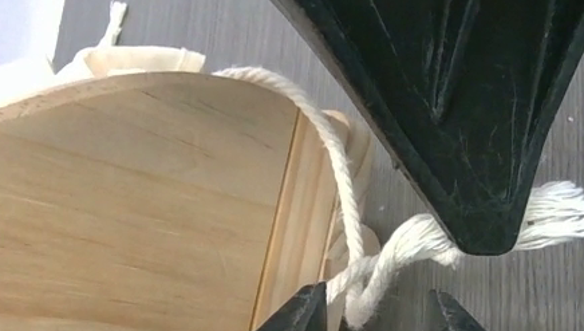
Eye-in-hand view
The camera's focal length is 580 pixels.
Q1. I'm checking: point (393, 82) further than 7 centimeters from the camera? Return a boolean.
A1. true

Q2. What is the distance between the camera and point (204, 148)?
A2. Point (204, 148) sits about 17.7 centimeters away.

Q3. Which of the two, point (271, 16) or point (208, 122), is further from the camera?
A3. Point (271, 16), by depth.

